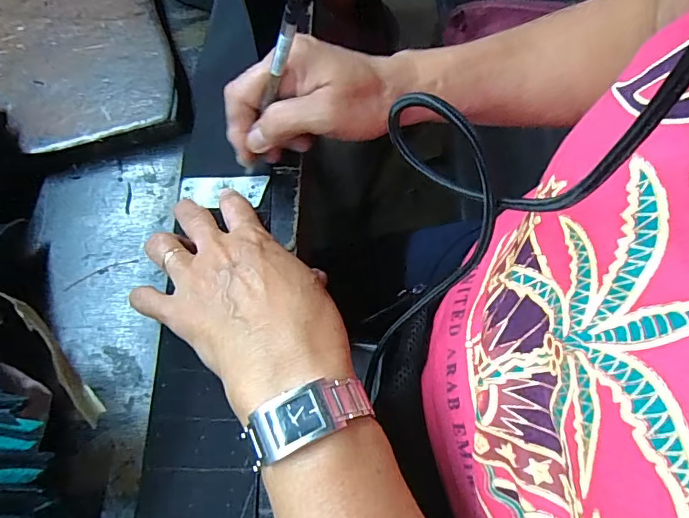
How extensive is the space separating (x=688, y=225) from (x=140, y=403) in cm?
27.9

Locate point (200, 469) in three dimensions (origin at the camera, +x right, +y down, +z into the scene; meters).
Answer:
(-0.080, 0.117, 0.261)

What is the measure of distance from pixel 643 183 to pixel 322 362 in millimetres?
137

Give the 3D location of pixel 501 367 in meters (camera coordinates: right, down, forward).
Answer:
(0.069, 0.048, 0.209)

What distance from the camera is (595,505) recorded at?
0.150m

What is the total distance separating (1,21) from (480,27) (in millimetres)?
560

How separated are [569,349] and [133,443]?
0.235 m

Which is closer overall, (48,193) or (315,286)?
(315,286)

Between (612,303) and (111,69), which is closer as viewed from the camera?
(612,303)

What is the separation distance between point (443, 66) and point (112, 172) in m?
0.243

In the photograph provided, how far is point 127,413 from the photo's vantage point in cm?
27.5

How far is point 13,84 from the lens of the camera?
0.357 m

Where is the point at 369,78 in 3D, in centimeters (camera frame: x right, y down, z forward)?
(1.4, -10.4, 27.9)

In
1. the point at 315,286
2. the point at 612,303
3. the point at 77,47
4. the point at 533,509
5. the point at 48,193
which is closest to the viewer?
the point at 612,303

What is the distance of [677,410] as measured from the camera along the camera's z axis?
0.133 metres

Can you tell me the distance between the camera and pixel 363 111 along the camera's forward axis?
0.927 ft

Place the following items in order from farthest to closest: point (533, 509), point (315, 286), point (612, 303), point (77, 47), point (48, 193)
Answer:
point (77, 47) > point (48, 193) > point (315, 286) > point (533, 509) > point (612, 303)

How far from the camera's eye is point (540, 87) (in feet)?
1.027

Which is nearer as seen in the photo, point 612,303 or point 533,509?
point 612,303

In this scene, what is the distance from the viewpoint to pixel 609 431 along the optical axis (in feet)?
0.491

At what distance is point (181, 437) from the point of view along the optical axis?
0.269 metres

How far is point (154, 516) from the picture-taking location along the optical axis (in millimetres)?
251

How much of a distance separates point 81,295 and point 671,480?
0.317 meters
